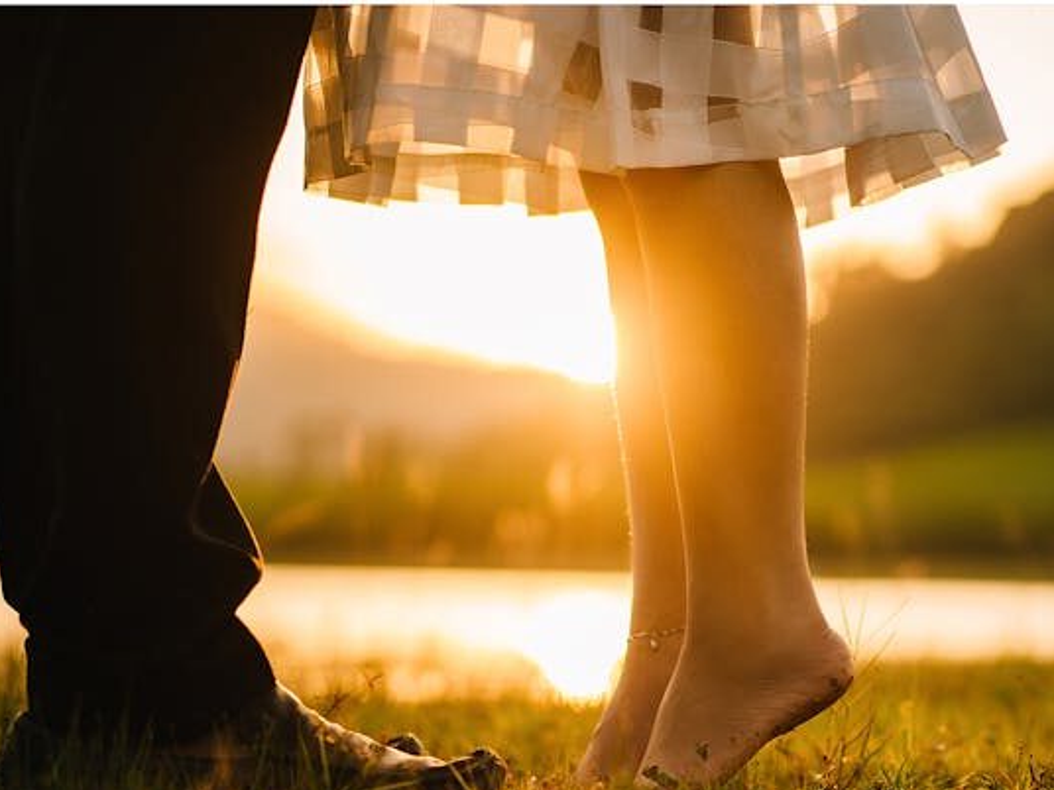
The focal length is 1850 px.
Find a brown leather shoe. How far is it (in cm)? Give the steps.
Pixel: (278, 755)
Endpoints: (6, 743), (506, 767)
Size in pixels = √((506 − 6)² + (767 − 743)²) = 501 px
Real size ≈ 29.0 cm
Distance from the camera = focal length × real size ÷ size in pixels = 1850 × 29.0 ÷ 501 = 107.1 cm
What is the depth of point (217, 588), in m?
1.054
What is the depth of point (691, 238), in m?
1.098
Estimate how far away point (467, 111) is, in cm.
108.6
